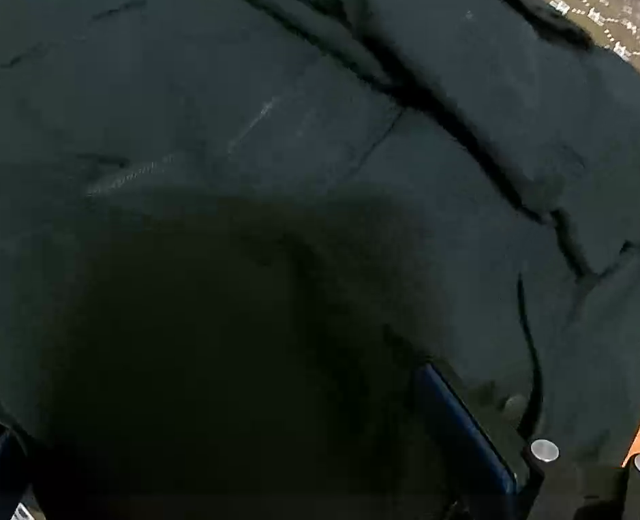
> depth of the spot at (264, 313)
About 0.160m from the camera.
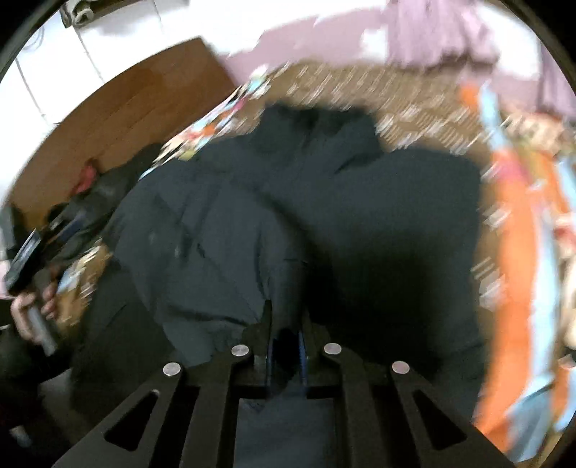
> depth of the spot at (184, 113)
About 0.913m from the camera.
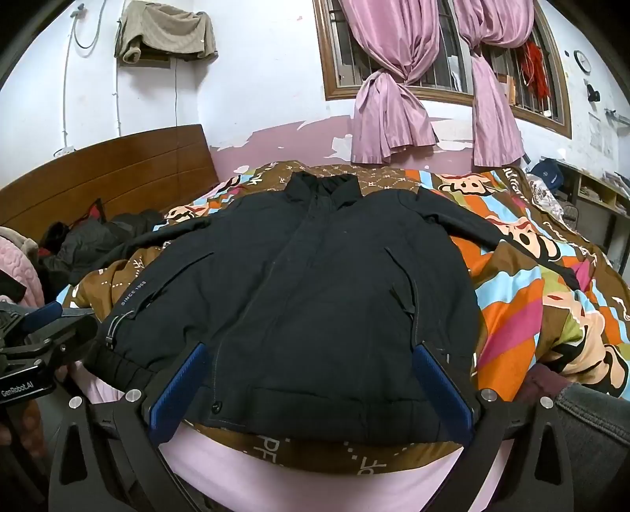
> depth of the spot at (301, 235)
About 0.476m from the camera.
